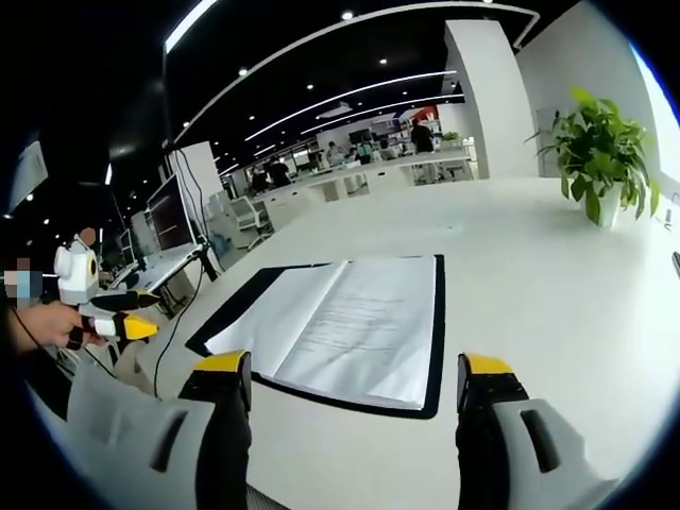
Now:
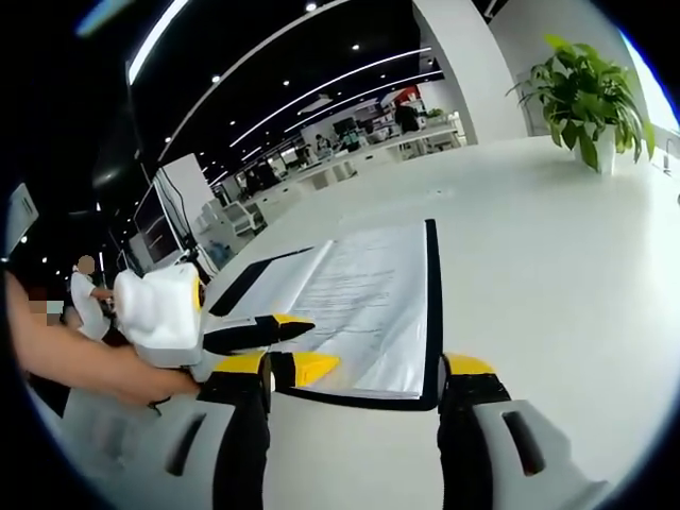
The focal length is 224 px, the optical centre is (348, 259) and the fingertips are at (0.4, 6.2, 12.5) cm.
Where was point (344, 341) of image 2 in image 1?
[359, 356]
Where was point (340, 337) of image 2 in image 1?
[355, 352]
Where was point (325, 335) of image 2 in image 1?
[341, 348]
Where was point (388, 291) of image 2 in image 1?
[398, 318]
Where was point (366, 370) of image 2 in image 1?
[378, 381]
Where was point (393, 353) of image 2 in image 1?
[402, 370]
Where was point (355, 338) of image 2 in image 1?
[368, 355]
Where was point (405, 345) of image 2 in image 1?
[412, 364]
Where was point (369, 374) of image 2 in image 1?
[380, 385]
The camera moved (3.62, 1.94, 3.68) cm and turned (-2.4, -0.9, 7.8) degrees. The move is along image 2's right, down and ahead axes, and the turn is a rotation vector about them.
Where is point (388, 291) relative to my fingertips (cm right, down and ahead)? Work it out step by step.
Same point in image 1: (398, 318)
Lens distortion: too large to triangulate
Estimated depth ≈ 25.4 cm
Right of the camera = (x - centre x) * depth / focal length = (388 - 348) * 25.4 / 224 = 4.5 cm
Down from the camera = (y - centre y) * depth / focal length = (291 - 259) * 25.4 / 224 = 3.6 cm
From the fingertips = (right, down, depth) - fingertips = (4.5, 3.6, 25.4) - (0.4, 6.2, 12.5) = (4.1, -2.6, 12.9) cm
Is that point where the fingertips would close? no
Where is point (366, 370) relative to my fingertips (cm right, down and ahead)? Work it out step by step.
Same point in image 1: (378, 381)
Lens distortion: too large to triangulate
Estimated depth ≈ 17.6 cm
Right of the camera ≈ 1.5 cm
Down from the camera ≈ 9.5 cm
From the fingertips = (right, down, depth) - fingertips = (1.5, 9.5, 17.6) - (0.4, 6.2, 12.5) = (1.1, 3.3, 5.1) cm
Is that point where the fingertips would close? no
